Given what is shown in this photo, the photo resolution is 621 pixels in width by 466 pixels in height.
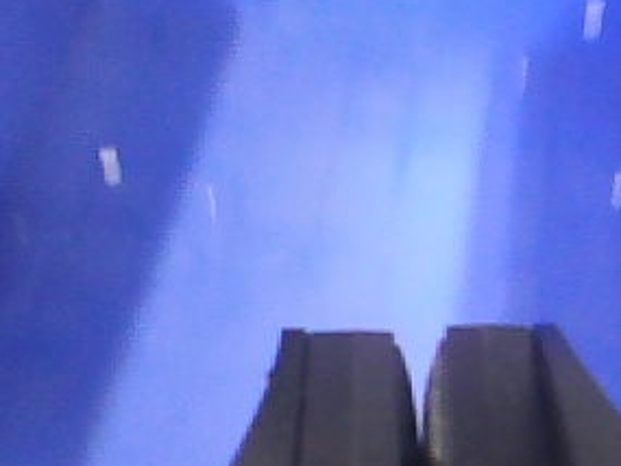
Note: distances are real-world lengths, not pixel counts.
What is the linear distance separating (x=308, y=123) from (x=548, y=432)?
0.38 metres

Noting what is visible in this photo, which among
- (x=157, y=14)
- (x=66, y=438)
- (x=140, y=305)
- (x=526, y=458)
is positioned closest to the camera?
(x=526, y=458)

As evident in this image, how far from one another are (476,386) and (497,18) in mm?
390

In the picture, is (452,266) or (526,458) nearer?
(526,458)

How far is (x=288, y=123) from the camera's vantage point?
467 millimetres

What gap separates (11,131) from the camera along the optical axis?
43.8 cm

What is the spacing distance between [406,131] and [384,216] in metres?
0.05

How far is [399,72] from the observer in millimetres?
481

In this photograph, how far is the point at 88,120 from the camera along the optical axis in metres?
0.47

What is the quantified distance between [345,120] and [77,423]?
0.17 metres

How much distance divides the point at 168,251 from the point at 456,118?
134mm

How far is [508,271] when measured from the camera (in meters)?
0.42

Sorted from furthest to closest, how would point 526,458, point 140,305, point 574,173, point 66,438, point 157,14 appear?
1. point 157,14
2. point 574,173
3. point 140,305
4. point 66,438
5. point 526,458

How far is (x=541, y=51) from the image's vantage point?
48.0 centimetres

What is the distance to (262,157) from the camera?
1.496 feet

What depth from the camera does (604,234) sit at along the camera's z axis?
42.5 cm

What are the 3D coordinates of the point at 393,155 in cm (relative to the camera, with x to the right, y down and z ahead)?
(3.4, -3.2, 45.3)

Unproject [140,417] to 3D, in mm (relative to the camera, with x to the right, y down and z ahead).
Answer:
(-57, 62, 390)

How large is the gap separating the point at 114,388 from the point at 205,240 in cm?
6.8

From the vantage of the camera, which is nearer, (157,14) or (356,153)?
(356,153)

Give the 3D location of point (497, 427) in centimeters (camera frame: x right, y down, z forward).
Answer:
(1.7, 1.7, 9.7)

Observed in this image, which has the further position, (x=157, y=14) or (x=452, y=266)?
(x=157, y=14)

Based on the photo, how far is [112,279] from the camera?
423 millimetres
